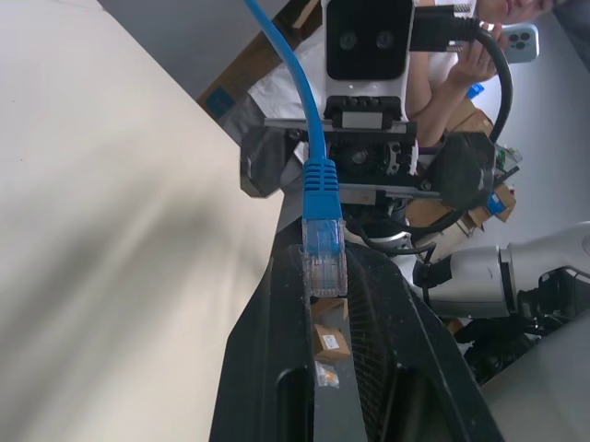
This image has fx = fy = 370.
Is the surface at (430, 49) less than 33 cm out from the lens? yes
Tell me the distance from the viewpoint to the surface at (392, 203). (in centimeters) I'd estimate 18.8 cm.
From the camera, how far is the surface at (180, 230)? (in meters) The surface at (180, 230) sits about 0.368 m away.
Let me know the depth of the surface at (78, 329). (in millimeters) The depth is 222 mm.
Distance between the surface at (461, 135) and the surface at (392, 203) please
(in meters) Best guess: 0.046 m.
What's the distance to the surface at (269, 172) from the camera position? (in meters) Somewhere near 0.171 m.
